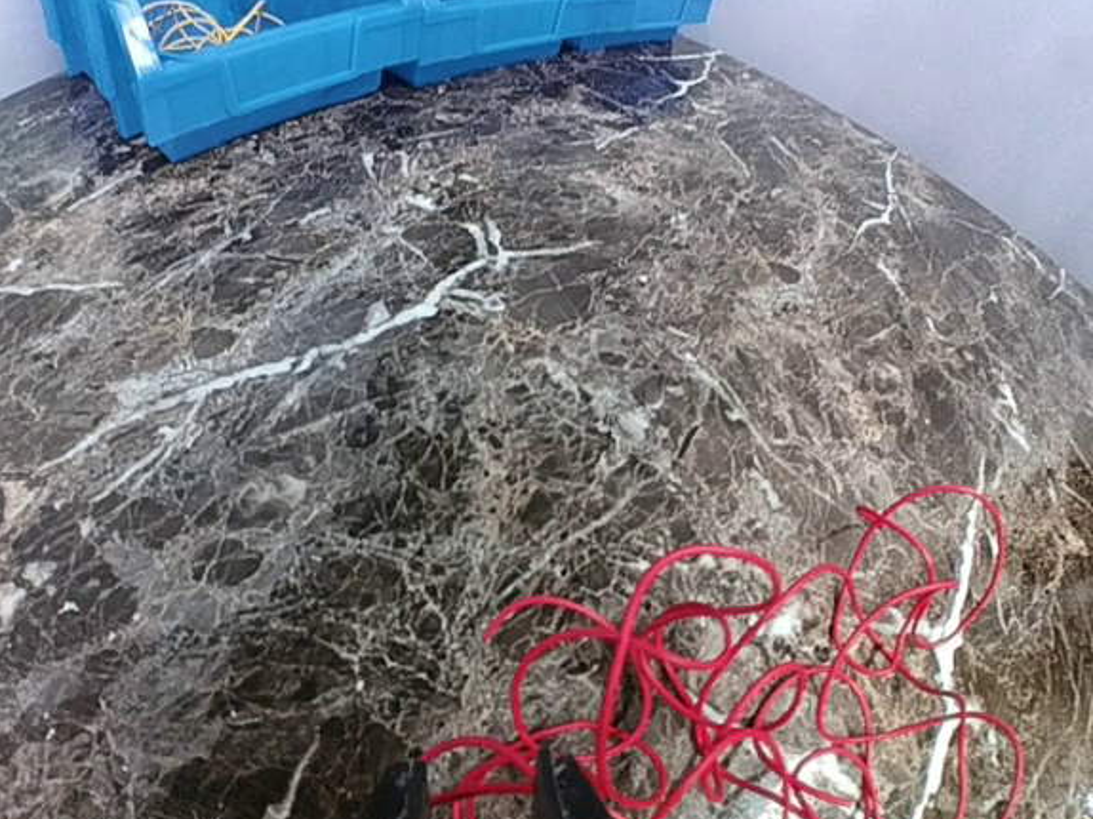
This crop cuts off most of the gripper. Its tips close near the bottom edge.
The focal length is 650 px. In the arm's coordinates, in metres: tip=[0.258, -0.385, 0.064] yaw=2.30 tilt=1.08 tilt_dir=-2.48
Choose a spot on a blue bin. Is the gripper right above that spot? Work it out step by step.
Blue bin: pixel (427, 31)
Where the gripper would land: (455, 812)
Error right in the picture ≈ -0.022 m
Error up in the picture ≈ 0.340 m
Picture right, in the arm's axes = (cos(yaw), sin(yaw)) = (cos(2.30), sin(2.30)) = (-0.666, 0.746)
Picture up, in the arm's axes = (-sin(yaw), cos(yaw)) = (-0.746, -0.666)
Move = error right · picture right + error up · picture up = -0.022 · (-0.666, 0.746) + 0.340 · (-0.746, -0.666) = (-0.239, -0.243) m
Goal = tip + move = (0.258, -0.385) + (-0.239, -0.243) = (0.019, -0.628) m
Length of the move = √((-0.239)² + (-0.243)²) = 0.341 m
Lined up (within 0.02 m)? 0.341 ≥ 0.02, so no
